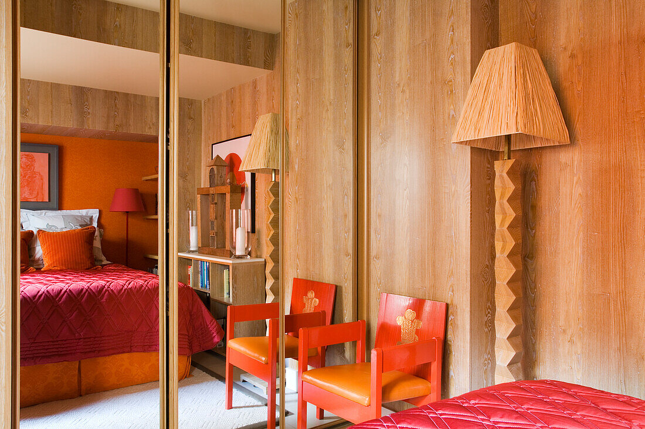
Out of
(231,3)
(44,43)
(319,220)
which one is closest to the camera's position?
(44,43)

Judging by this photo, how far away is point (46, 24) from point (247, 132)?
0.95m

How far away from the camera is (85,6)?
194 cm

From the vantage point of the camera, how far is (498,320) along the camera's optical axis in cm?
224

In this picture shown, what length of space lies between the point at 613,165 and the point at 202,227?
6.06 ft

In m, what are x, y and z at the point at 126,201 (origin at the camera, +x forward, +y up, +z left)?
(2.06, 0.06, 0.84)

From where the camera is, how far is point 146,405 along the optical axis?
6.80 feet

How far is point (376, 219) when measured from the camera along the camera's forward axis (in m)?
2.90

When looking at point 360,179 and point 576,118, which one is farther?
point 360,179

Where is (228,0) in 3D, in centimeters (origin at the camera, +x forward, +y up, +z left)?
(228, 102, 45)

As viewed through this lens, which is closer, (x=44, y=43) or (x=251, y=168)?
(x=44, y=43)

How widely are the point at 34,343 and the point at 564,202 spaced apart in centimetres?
234

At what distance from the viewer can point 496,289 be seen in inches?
88.1

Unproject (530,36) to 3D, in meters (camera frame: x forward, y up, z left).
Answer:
(2.36, 0.88, -1.03)

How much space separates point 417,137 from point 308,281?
1.02m

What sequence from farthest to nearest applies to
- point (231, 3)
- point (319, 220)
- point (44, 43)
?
point (319, 220) → point (231, 3) → point (44, 43)

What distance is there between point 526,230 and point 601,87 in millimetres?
726

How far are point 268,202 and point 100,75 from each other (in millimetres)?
961

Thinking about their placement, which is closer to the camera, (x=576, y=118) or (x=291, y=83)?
(x=576, y=118)

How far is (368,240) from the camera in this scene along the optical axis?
297cm

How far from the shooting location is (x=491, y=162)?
8.14ft

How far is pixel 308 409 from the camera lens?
2740 millimetres

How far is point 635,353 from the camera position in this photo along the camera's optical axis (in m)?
1.97
